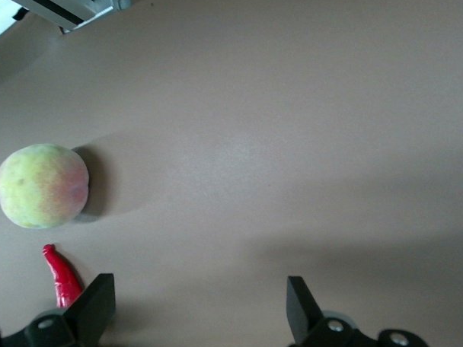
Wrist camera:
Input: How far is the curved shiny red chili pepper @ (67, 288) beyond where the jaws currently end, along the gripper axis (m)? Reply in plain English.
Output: To be level with the curved shiny red chili pepper @ (67, 288), the gripper must still advance 0.137 meters.
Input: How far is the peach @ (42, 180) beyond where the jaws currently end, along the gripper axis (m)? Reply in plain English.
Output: To be level with the peach @ (42, 180), the gripper must still advance 0.095 meters.
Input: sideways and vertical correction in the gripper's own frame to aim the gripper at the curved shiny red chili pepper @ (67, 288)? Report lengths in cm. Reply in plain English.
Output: The in-plane displacement from the gripper axis to the curved shiny red chili pepper @ (67, 288) amounts to 15.1 centimeters to the left and 7.6 centimeters down.
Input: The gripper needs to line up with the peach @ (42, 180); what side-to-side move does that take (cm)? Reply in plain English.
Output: To line the gripper up with the peach @ (42, 180), it needs to move 14.4 centimeters to the left.
